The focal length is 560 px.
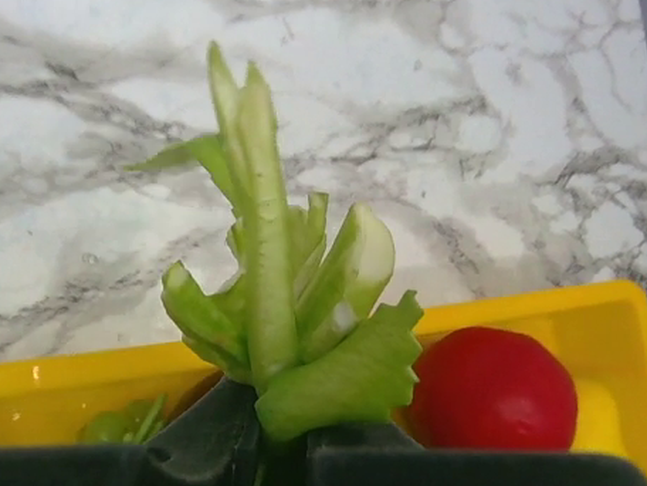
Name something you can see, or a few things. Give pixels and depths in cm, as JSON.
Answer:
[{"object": "red tomato", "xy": [494, 388], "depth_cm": 24.9}, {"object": "pale green celery", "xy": [281, 303], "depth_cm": 10.3}]

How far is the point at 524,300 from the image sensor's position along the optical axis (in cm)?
27.7

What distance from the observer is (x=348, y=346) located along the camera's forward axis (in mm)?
94

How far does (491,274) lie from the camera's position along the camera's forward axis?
350mm

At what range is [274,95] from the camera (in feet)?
1.04

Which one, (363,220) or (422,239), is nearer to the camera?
(363,220)

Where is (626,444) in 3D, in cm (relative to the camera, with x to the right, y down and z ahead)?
(17.1, 11.3, 30.6)

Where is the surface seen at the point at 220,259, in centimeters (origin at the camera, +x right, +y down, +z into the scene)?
(-5.2, 0.9, 28.4)

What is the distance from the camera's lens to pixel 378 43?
0.35 m

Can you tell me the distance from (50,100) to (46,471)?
0.899ft

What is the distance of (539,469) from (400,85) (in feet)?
1.11

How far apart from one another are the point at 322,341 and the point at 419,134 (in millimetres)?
269

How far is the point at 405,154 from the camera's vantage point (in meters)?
0.34

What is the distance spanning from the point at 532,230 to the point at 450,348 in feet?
0.46

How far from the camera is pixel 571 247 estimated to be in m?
0.38

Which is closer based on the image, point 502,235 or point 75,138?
point 75,138

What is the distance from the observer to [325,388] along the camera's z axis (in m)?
0.09
